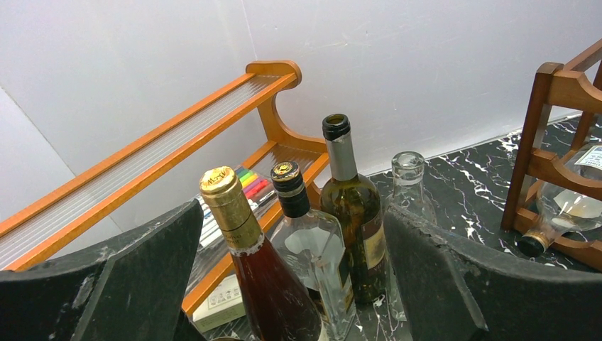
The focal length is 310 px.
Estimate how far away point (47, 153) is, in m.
0.553
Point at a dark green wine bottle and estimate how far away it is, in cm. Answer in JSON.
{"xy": [350, 198], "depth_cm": 34.8}
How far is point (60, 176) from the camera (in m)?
0.569
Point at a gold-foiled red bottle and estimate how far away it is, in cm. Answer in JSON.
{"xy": [281, 310], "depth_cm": 28.6}
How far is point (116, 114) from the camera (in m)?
0.559
